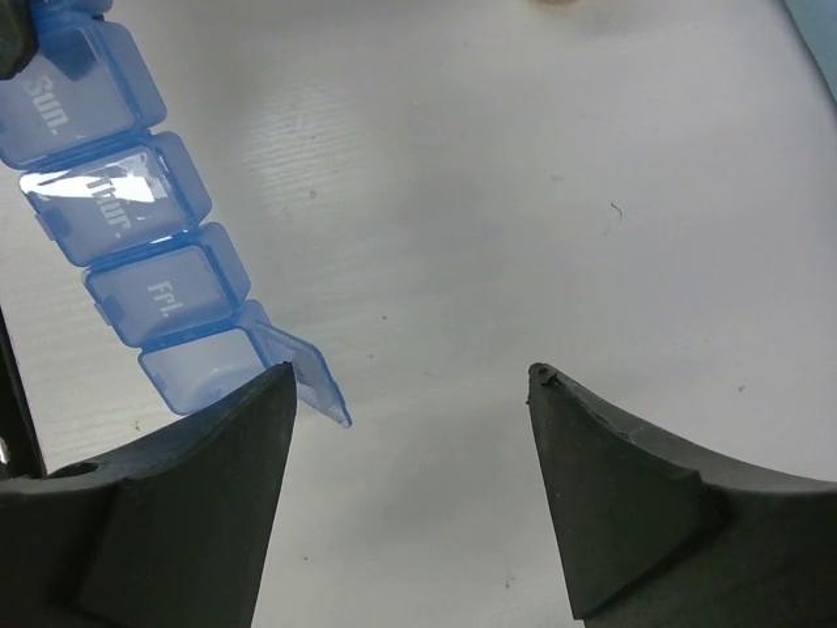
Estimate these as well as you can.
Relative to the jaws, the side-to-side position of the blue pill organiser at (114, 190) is seventy-eight millimetres left.
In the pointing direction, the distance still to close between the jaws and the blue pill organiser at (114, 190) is twenty-eight millimetres.
